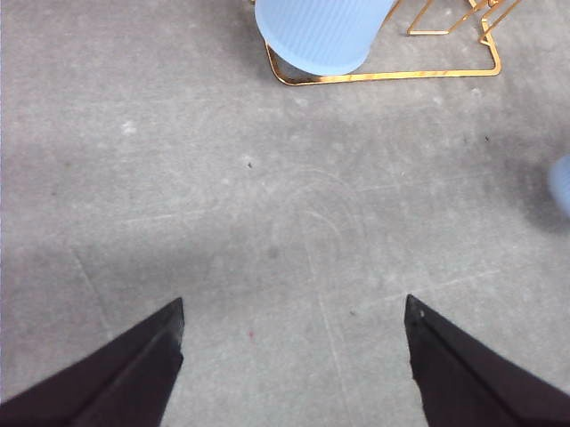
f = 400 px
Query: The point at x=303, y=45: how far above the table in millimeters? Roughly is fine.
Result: 57 mm
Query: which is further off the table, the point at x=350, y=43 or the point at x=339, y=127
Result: The point at x=350, y=43
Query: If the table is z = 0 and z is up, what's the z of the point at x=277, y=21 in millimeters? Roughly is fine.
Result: 58 mm
